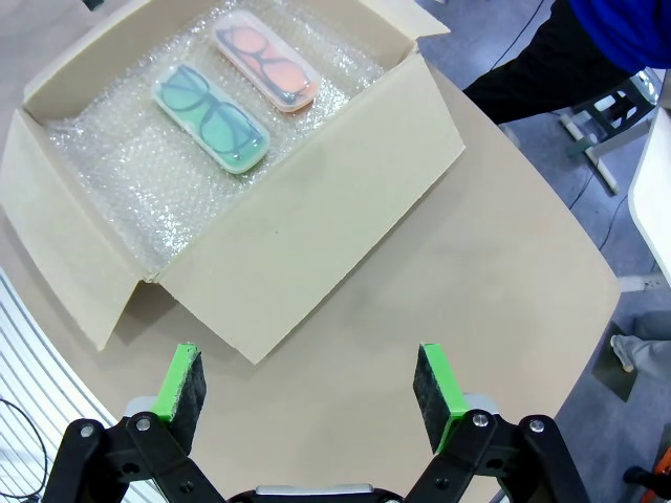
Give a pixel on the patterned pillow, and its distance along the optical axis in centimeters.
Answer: not in the image
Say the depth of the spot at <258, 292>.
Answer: ~33.2 cm
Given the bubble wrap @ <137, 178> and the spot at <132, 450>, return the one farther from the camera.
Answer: the bubble wrap @ <137, 178>
